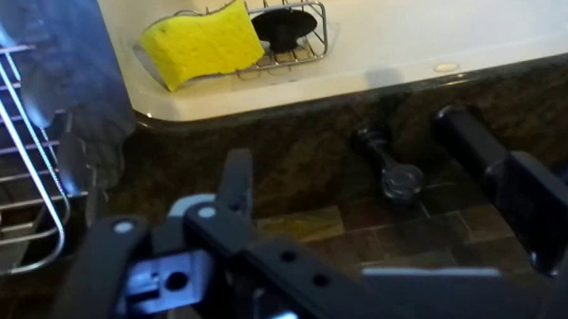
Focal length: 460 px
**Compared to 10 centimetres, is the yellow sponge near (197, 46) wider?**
no

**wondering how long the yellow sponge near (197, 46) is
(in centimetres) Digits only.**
11.3

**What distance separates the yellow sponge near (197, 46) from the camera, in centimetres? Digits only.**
50.0

